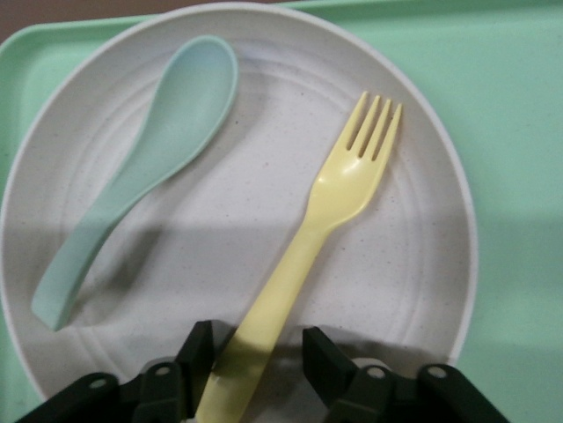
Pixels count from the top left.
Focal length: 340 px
Give the depth of the fork at x=339, y=197 relative to the camera. In cm, please.
Answer:
14.9 cm.
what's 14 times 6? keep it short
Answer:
84
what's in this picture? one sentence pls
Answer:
A teal spoon and a yellow fork lie on a pale plate on a green tray, with black gripper jaws at the bottom edge.
how far away is the plate at x=219, y=228 from the camera in this shot
In cm, please.
Answer:
16.1 cm or so.
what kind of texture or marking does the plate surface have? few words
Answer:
Concentric rings and fine speckles
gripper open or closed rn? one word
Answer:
Open
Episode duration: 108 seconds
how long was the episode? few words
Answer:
108 seconds
